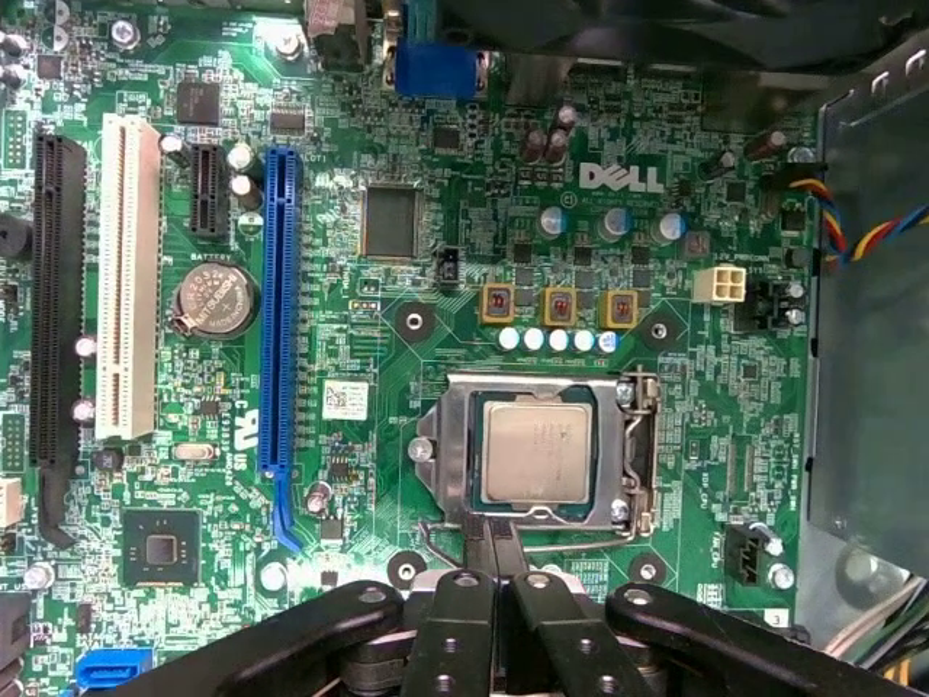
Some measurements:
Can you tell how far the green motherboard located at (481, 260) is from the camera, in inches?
Around 6.8 inches.
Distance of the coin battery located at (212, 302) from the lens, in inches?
Around 6.3 inches.
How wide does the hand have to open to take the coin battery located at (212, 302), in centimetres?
Around 2.3 centimetres.
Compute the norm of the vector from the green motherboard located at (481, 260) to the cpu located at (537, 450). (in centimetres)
Around 5.9 centimetres.
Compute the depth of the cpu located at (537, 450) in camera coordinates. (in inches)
Around 6.7 inches.
